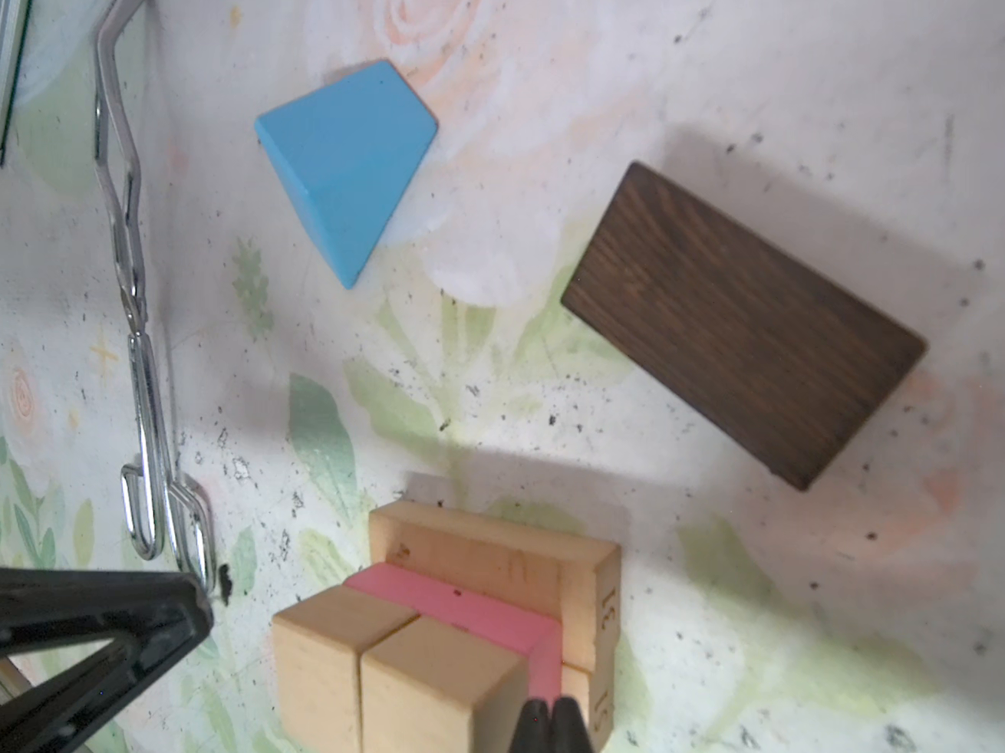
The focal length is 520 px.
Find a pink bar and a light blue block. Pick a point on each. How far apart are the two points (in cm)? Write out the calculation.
Pink bar: pixel (499, 622), depth ≈ 12.0 cm
Light blue block: pixel (345, 143), depth ≈ 13.2 cm
Offset across the image ≈ 11.7 cm
Depth offset = 13.2 − 12.0 = 1.2 cm
Straight-line distance = √(offset across the image² + depth offset²) = √(11.7² + 1.2²) = 11.8 cm
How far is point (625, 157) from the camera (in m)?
0.11
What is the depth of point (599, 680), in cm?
12.4
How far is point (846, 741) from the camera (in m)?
0.11
